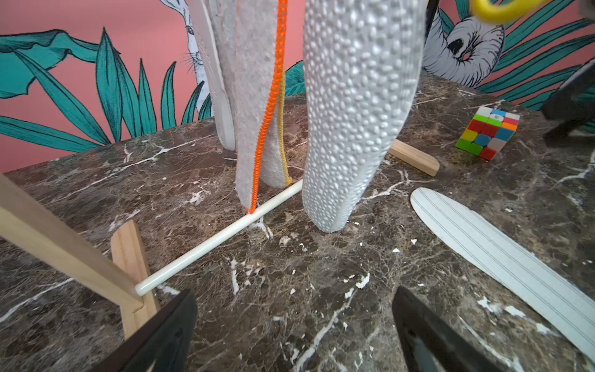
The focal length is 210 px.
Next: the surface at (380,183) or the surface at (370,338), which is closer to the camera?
the surface at (370,338)
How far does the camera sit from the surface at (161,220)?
30.3 centimetres
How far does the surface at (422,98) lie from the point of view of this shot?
52.7 centimetres
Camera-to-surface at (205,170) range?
37.5 centimetres
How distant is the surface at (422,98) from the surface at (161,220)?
61.6 centimetres
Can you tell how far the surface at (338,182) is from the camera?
17.3 centimetres
